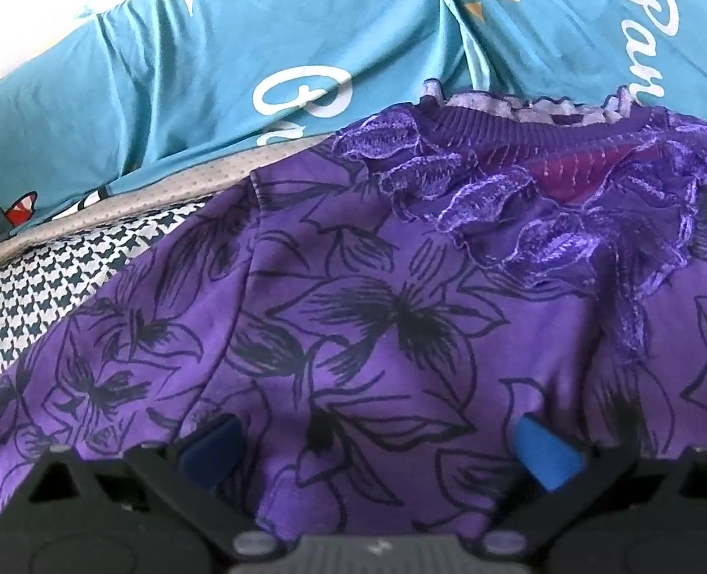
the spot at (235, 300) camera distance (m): 0.202
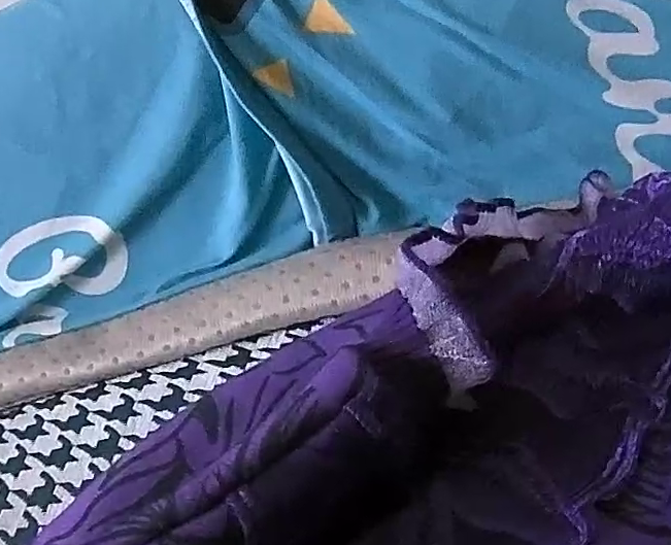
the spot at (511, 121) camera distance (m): 0.318
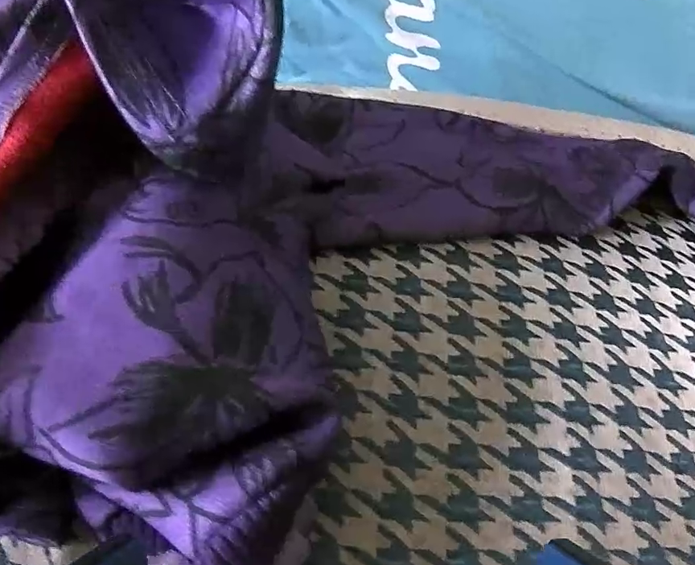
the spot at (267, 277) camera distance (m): 0.203
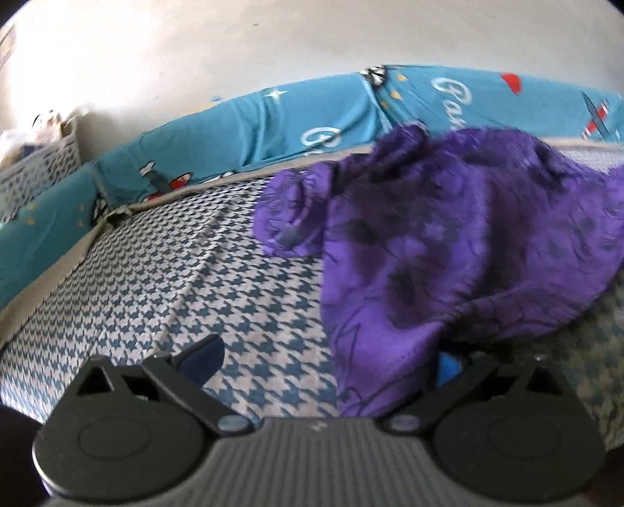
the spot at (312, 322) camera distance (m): 0.228
